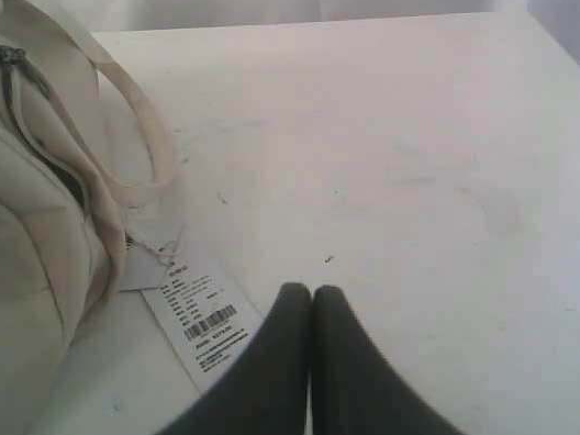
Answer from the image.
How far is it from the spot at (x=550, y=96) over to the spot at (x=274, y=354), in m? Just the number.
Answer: 0.478
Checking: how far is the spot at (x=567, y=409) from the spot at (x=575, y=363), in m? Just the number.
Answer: 0.028
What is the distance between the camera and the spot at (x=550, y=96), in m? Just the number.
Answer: 0.481
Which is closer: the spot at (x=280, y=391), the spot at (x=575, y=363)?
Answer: spot at (x=280, y=391)
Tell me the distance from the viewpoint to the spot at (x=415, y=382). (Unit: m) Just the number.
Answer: 0.277
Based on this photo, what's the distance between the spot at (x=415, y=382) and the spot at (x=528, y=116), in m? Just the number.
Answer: 0.287
